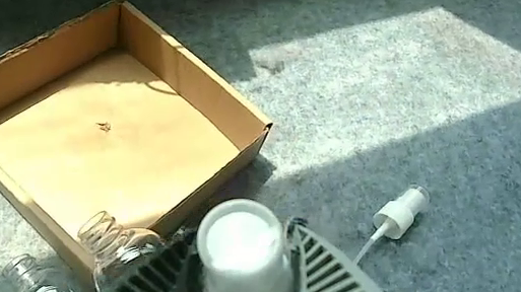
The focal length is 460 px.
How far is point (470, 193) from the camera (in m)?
0.366
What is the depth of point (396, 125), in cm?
39.1
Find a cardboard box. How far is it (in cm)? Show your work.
Pixel: (95, 118)
Opposite edges: (27, 43), (188, 213)
Size in the image = sqrt((188 - 27)^2 + (213 - 43)^2) = 234 px
Physical size: about 16.0 cm
Depth = focal length * physical size / size in the image = 460 * 16.0 / 234 = 31.5 cm
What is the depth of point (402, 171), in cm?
36.5
